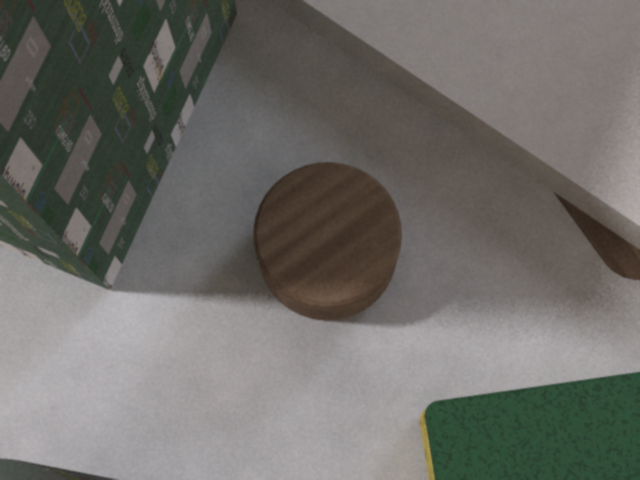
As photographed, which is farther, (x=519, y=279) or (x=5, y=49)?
(x=519, y=279)

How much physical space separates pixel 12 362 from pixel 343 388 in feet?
0.310

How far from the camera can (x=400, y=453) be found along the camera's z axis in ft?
1.068

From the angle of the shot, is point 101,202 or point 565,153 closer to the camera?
point 101,202

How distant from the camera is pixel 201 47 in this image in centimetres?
33.0

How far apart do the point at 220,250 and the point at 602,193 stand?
11.0 centimetres

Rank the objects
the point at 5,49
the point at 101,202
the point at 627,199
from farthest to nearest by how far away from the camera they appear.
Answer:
the point at 627,199 → the point at 101,202 → the point at 5,49

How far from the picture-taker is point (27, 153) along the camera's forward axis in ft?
0.762

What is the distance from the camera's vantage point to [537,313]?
33.5cm

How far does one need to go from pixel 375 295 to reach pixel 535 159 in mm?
60

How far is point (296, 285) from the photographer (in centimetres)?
31.2

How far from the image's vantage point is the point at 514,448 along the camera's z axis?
0.989 ft

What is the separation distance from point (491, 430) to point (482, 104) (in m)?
0.093

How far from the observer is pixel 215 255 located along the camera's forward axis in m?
0.339

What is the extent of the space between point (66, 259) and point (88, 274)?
13 millimetres

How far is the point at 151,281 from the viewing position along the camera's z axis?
13.28 inches

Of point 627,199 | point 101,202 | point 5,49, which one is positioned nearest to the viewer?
point 5,49

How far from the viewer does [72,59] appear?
0.236 m

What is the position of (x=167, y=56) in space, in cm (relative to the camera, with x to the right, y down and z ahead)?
(-3.9, -4.7, 30.1)

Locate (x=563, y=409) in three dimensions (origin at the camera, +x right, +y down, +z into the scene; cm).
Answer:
(6.3, 4.4, 30.4)

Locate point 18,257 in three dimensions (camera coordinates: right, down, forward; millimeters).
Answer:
(-88, 5, 339)

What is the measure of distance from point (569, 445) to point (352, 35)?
13.0 centimetres
